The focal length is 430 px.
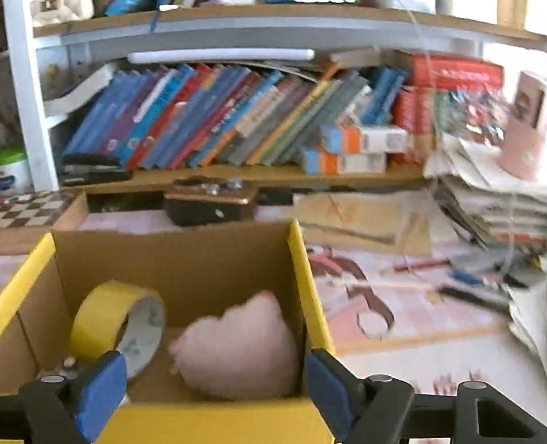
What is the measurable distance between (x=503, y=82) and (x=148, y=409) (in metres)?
0.863

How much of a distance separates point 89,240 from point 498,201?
0.532 m

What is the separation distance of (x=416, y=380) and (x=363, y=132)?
18.15 inches

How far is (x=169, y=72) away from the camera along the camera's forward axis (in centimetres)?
69.6

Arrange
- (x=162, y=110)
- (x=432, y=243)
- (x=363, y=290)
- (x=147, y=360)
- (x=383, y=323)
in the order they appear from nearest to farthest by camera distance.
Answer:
(x=147, y=360), (x=383, y=323), (x=363, y=290), (x=432, y=243), (x=162, y=110)

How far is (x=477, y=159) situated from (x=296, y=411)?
588mm

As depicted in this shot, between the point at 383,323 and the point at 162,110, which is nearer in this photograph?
the point at 383,323

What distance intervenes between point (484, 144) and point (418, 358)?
19.84 inches

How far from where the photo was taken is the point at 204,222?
0.622 m

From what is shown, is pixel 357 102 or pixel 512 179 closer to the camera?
pixel 512 179

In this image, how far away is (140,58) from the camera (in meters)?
0.638

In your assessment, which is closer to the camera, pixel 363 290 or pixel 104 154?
pixel 363 290

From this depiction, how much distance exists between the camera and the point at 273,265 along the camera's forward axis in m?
0.394

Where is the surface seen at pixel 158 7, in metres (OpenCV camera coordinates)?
(-0.181, -0.364, 0.642)

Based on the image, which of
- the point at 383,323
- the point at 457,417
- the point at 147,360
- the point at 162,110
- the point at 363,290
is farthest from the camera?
the point at 162,110

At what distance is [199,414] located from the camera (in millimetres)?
191

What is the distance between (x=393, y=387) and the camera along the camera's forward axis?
0.284ft

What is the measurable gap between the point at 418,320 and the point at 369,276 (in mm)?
95

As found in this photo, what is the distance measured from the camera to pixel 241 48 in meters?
0.671

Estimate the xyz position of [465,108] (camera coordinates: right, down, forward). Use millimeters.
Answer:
(354, -210, 718)

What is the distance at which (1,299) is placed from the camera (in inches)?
10.62

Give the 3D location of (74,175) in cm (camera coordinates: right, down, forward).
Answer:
(-34.8, -8.8, 70.4)

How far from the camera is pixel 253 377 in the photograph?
302 mm
